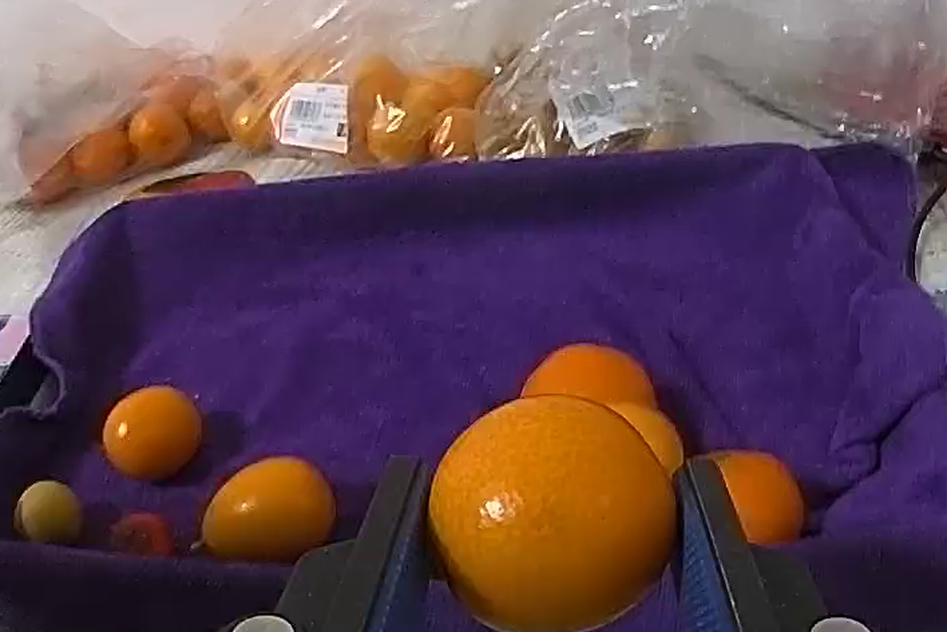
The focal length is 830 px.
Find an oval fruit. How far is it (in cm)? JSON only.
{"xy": [554, 510], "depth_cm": 10.1}
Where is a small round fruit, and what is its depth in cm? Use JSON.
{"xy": [153, 426], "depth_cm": 25.6}
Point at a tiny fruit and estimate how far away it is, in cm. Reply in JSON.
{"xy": [50, 517], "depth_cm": 23.0}
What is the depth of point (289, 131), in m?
0.45
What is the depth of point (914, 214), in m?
0.35
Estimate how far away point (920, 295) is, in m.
0.25
